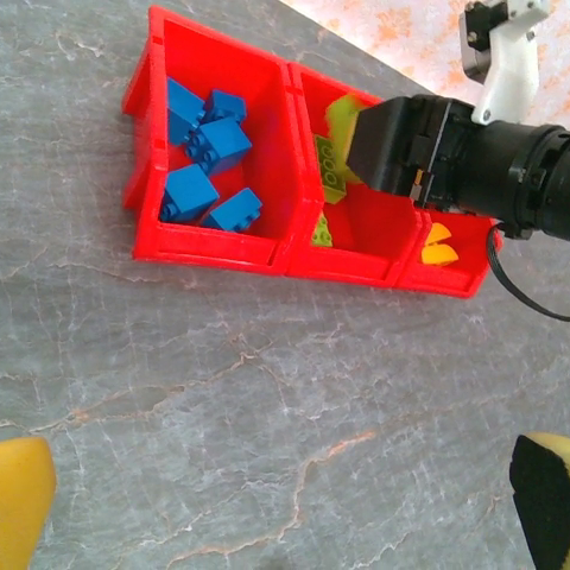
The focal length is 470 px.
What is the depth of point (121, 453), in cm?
28.7
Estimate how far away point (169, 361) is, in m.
0.325
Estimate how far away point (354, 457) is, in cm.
37.7
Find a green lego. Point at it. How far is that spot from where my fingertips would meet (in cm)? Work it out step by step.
Where the fingertips would meet: pixel (279, 459), depth ~ 9.4 cm
Green lego: pixel (333, 183), depth ~ 46.0 cm
Ahead = object depth - fingertip depth = 46.0 - 9.4 = 36.6 cm
Right of the fingertips ~ 5.8 cm
Down from the fingertips ~ -13.6 cm
Straight-line distance = sqrt(ahead**2 + right**2 + down**2) = sqrt(36.6**2 + 5.8**2 + (-13.6)**2) = 39.5 cm
